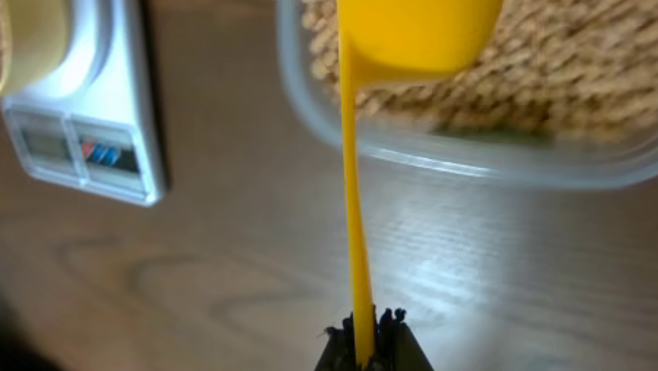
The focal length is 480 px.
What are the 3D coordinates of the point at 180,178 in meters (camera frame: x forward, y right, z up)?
(0.358, -0.110, 0.005)

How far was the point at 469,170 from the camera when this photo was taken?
180mm

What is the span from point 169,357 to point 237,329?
10.0cm

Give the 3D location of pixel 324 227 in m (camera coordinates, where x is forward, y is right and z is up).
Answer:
(0.309, -0.002, -0.027)

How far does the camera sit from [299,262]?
0.328m

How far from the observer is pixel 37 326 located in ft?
1.767

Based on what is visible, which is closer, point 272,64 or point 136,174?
point 272,64

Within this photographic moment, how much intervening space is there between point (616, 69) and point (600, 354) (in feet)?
0.535

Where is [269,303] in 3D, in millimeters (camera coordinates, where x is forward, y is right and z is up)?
(355, -44, -88)

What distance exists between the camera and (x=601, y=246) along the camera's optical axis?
230 mm

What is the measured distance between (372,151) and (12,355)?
60.2 centimetres

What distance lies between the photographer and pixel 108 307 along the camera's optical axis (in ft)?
1.505

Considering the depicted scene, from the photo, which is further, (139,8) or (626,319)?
(139,8)

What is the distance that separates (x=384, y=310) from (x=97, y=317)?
12.42 inches

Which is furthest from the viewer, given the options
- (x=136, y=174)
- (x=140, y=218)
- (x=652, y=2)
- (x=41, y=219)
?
(x=41, y=219)

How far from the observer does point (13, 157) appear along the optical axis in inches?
17.84

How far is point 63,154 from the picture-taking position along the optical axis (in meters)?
0.386

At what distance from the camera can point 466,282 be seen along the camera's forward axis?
0.273 m

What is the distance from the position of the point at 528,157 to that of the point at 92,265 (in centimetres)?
41.1

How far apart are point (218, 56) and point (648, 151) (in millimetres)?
247

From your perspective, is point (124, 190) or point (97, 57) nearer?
point (97, 57)

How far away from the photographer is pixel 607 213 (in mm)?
225

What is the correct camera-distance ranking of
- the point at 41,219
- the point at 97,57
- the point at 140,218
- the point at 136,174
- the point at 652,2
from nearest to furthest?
the point at 652,2, the point at 97,57, the point at 136,174, the point at 140,218, the point at 41,219
